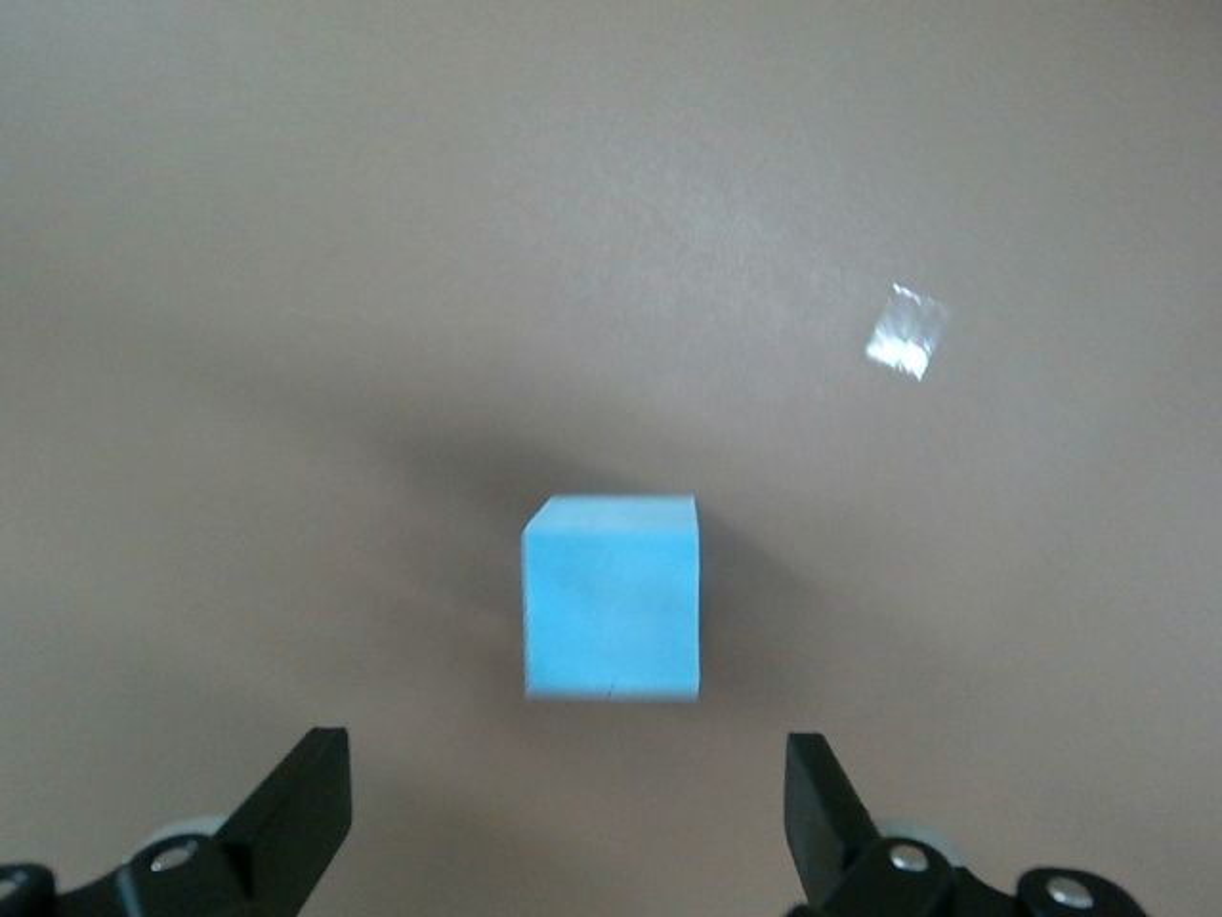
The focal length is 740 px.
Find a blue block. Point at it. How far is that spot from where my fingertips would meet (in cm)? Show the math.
Where the fingertips would meet: at (570, 746), depth ≈ 16.4 cm
Blue block: at (608, 562), depth ≈ 26.0 cm
Forward = object depth - fingertip depth = 26.0 - 16.4 = 9.6 cm
Right of the fingertips ≈ 0.7 cm
Down from the fingertips ≈ -2.9 cm
Total distance = sqrt(forward^2 + right^2 + down^2) = sqrt(9.6^2 + 0.7^2 + (-2.9)^2) = 10.1 cm
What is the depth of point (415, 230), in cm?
30.3
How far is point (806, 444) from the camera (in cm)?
30.6
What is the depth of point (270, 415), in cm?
31.9
